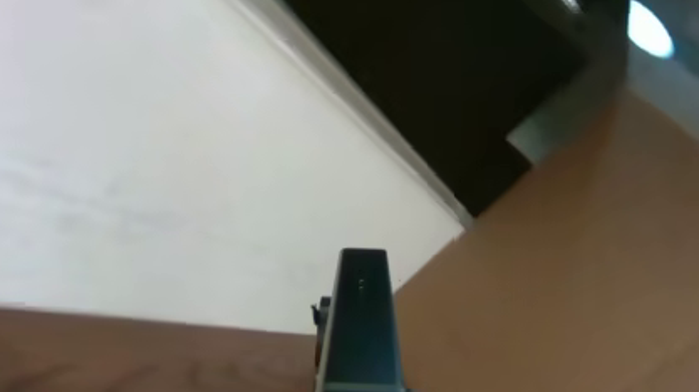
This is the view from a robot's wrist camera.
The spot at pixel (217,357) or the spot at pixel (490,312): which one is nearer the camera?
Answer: the spot at pixel (217,357)
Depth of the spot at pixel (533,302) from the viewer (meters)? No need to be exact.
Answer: ~1.03m
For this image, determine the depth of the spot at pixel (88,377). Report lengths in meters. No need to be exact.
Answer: ~0.53m
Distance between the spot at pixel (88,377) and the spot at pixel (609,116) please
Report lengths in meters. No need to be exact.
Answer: ~0.99m
